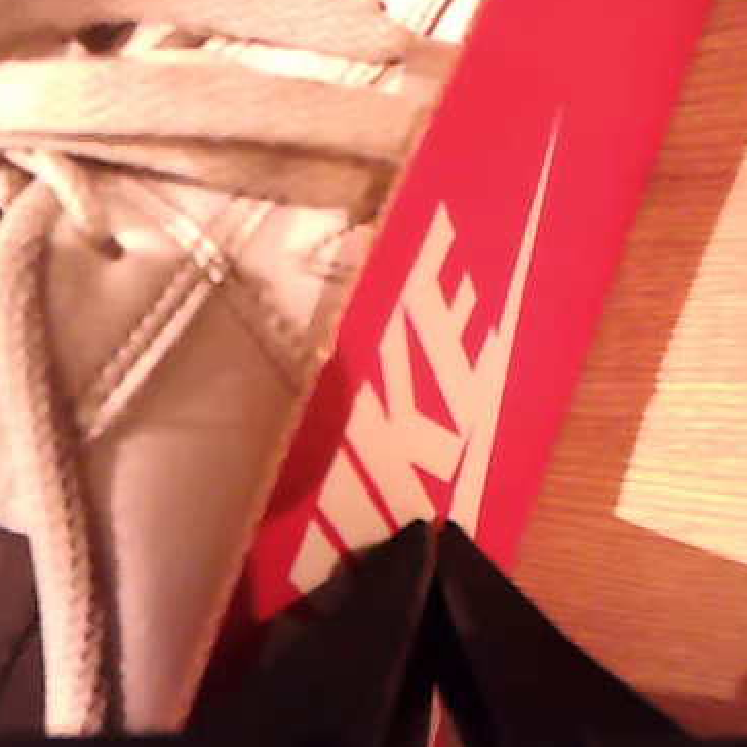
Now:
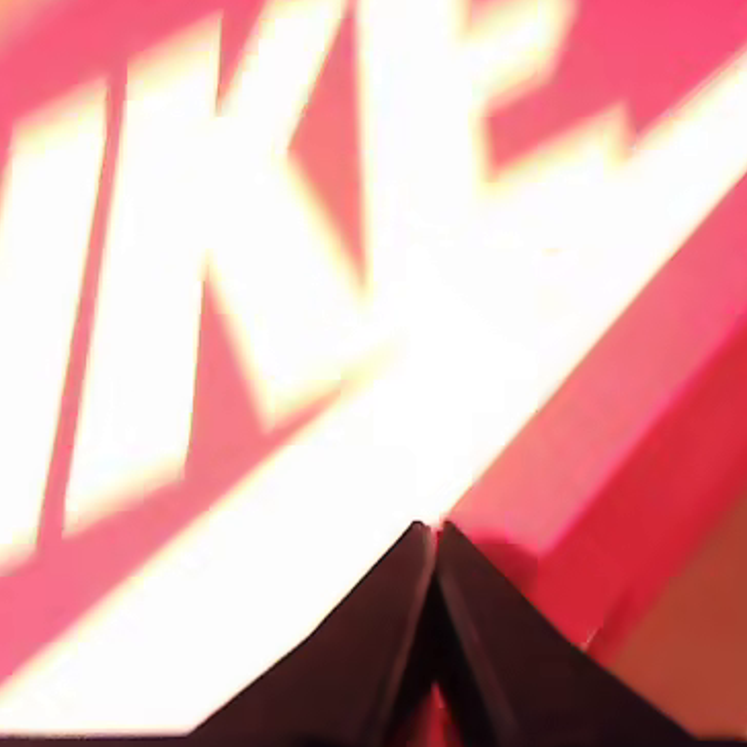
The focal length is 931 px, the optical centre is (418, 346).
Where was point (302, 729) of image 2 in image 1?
on the gripper
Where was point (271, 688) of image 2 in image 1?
on the gripper
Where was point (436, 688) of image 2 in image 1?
on the gripper
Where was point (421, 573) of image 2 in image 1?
on the gripper
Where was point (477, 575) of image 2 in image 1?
on the gripper
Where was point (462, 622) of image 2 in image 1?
on the gripper
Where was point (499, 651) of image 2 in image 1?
on the gripper
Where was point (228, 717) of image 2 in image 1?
on the gripper
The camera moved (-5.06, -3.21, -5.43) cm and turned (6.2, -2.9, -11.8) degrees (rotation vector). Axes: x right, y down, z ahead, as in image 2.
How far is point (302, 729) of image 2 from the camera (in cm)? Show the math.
In image 1: it moves with the camera, so can't triangulate
Depth ≈ 7.9 cm
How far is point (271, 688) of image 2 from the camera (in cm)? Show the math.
In image 1: it moves with the camera, so can't triangulate
Depth ≈ 8.6 cm
